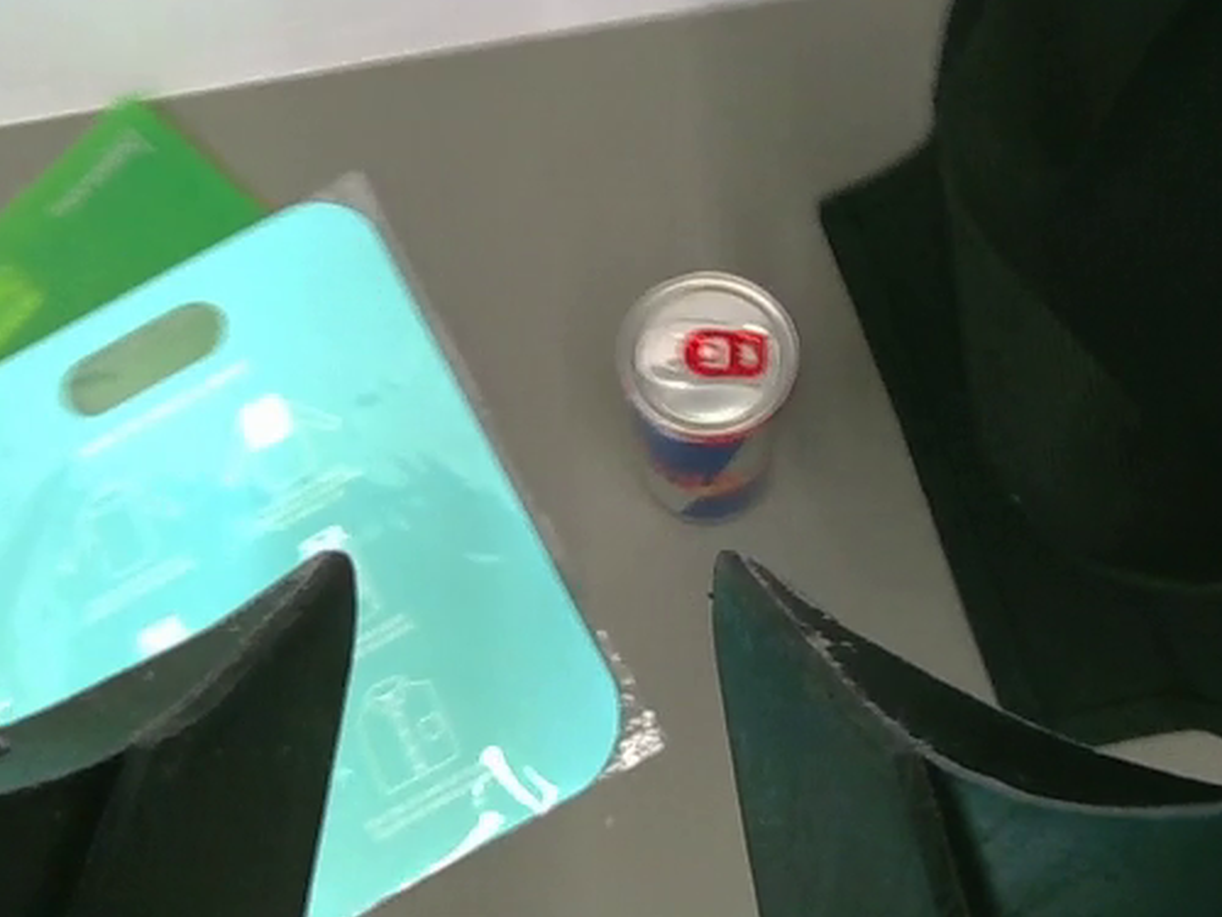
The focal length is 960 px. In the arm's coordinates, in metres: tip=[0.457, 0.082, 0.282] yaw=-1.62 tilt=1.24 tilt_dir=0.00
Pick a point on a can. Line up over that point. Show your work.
Can: pixel (705, 397)
Going straight down, the gripper lands at: (640, 716)
Error right in the picture ≈ 0.030 m
Error up in the picture ≈ 0.079 m
Picture right, in the arm's axes = (cos(yaw), sin(yaw)) = (cos(-1.62), sin(-1.62)) = (-0.049, -0.999)
Picture up, in the arm's axes = (-sin(yaw), cos(yaw)) = (0.999, -0.049)
Move = error right · picture right + error up · picture up = 0.030 · (-0.049, -0.999) + 0.079 · (0.999, -0.049) = (0.077, -0.034) m
Goal = tip + move = (0.457, 0.082) + (0.077, -0.034) = (0.534, 0.048) m
Length of the move = √(0.077² + (-0.034)²) = 0.084 m
Lined up to begin with (within 0.02 m)? 0.084 ≥ 0.02, so no
